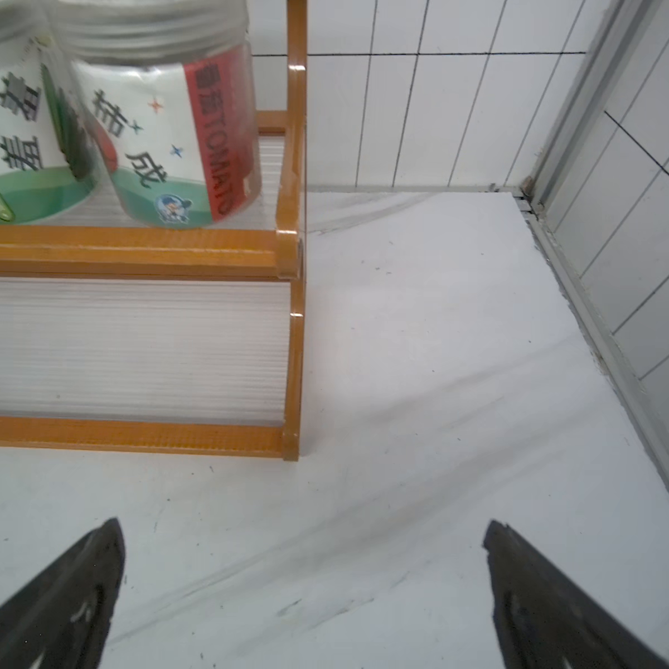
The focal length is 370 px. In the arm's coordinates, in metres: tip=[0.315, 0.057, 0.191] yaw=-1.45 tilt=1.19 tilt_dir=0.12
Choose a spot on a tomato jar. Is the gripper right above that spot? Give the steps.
Tomato jar: pixel (176, 127)
Spot straight below the gripper: (306, 629)
Gap right in the picture ≈ -0.055 m
Gap up in the picture ≈ 0.145 m
Picture right, in the arm's axes = (cos(yaw), sin(yaw)) = (cos(-1.45), sin(-1.45)) = (0.121, -0.993)
Picture up, in the arm's axes = (-sin(yaw), cos(yaw)) = (0.993, 0.121)
Move = gap right × picture right + gap up × picture up = -0.055 × (0.121, -0.993) + 0.145 × (0.993, 0.121) = (0.137, 0.072) m
New position = tip + move = (0.315, 0.057) + (0.137, 0.072) = (0.452, 0.129) m
Distance to move = √(0.137² + 0.072²) = 0.155 m
Lined up (within 0.02 m)? 0.155 ≥ 0.02, so no
